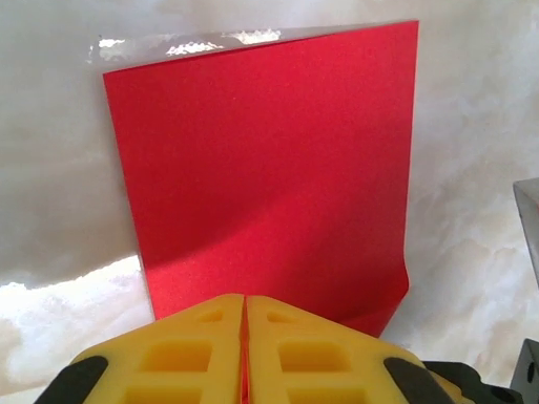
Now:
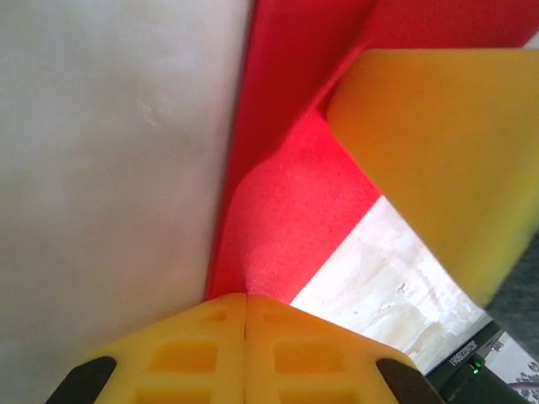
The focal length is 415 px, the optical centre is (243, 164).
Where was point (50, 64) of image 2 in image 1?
out of view
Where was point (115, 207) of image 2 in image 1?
out of view
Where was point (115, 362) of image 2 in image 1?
on the gripper
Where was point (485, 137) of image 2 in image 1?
out of view
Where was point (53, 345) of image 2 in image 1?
out of view
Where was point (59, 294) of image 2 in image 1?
out of view
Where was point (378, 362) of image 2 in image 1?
on the gripper
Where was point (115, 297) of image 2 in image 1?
out of view
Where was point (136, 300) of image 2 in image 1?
out of view
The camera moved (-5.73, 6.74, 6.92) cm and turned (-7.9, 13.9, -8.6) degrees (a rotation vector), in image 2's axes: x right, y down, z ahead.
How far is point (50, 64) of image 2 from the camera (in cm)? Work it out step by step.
In image 1: out of view, so can't triangulate
Depth ≈ 4.7 cm
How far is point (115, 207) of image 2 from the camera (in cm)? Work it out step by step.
In image 1: out of view, so can't triangulate
Depth ≈ 6.2 cm
